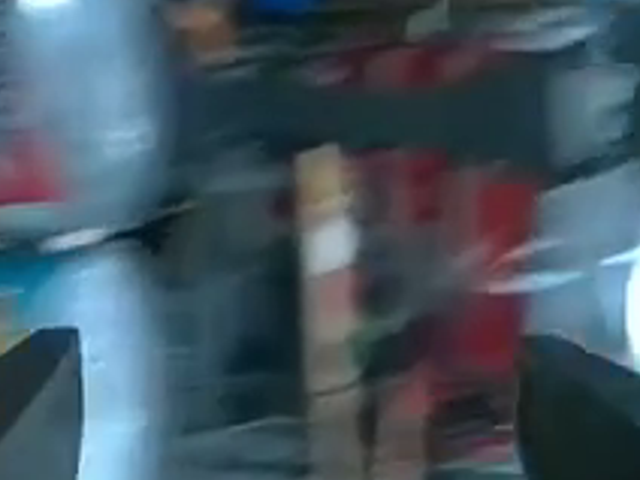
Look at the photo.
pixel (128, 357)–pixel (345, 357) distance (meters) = 3.37
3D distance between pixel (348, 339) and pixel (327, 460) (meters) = 0.50
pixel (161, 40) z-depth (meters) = 0.29
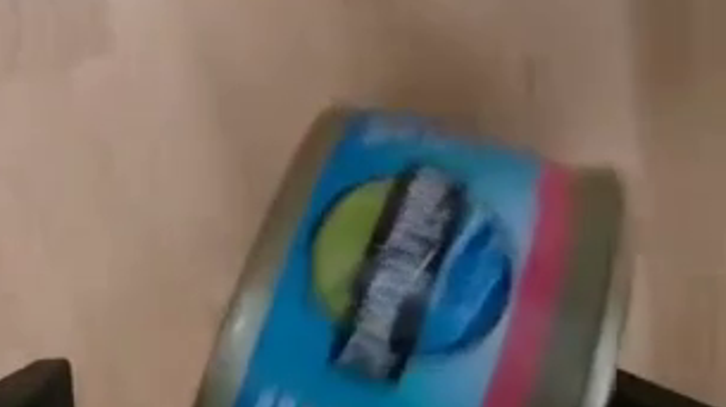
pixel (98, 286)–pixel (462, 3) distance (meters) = 0.10
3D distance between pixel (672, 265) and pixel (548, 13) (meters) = 0.06
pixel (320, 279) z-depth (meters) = 0.09
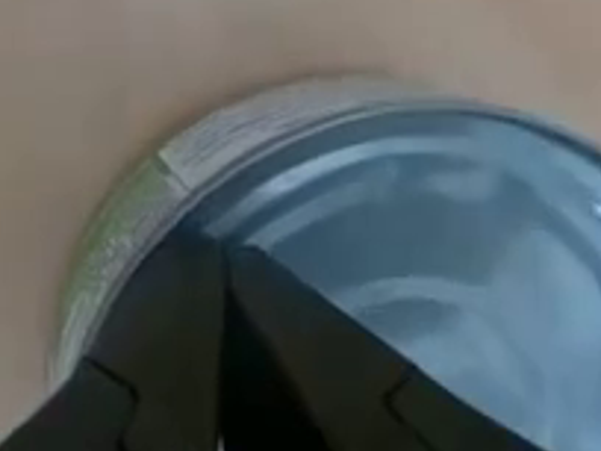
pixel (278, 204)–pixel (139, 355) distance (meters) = 0.05
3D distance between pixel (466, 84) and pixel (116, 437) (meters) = 0.09
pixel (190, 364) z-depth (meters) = 0.07
